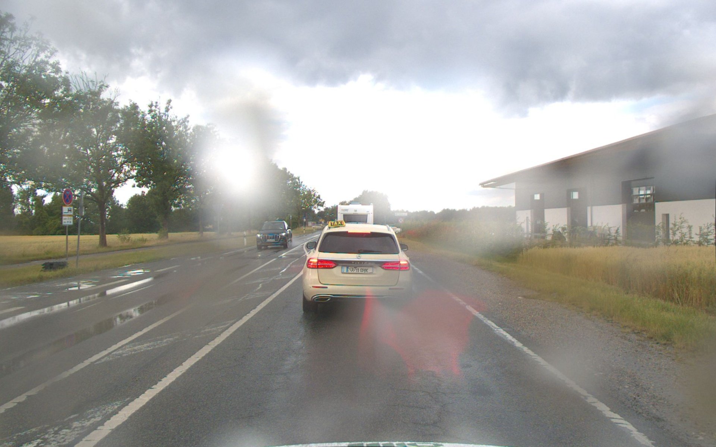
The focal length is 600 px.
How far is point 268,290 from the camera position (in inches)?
525

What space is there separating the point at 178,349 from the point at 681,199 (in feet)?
149

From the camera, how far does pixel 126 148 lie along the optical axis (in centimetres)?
4259

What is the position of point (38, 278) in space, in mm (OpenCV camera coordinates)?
(-10485, 1803, 19389)

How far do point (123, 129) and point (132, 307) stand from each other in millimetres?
36321

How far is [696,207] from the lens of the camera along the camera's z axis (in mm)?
42515

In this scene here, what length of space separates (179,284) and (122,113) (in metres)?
30.2

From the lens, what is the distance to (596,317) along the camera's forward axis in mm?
10575

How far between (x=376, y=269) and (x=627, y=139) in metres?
37.6

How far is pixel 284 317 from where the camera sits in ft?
31.9

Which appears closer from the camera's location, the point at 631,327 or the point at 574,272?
the point at 631,327

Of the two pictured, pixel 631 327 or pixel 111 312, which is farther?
pixel 111 312

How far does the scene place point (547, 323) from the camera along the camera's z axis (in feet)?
32.3

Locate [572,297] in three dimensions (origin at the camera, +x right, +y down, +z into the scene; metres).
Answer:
(4.56, 1.63, 13.16)

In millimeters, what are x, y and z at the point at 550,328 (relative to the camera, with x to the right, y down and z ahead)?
(2875, 1590, 9255)

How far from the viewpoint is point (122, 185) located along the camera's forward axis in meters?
46.9

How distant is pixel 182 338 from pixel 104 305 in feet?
15.6

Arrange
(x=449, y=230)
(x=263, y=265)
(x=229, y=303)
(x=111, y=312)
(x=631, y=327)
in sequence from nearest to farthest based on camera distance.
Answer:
(x=631, y=327) < (x=111, y=312) < (x=229, y=303) < (x=263, y=265) < (x=449, y=230)

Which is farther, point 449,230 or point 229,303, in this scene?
point 449,230

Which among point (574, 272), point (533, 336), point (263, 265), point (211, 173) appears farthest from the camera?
point (211, 173)

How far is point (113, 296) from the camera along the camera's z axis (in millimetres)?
13241

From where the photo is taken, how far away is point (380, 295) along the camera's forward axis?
9.10 metres

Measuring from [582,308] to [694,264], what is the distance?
12.1 ft
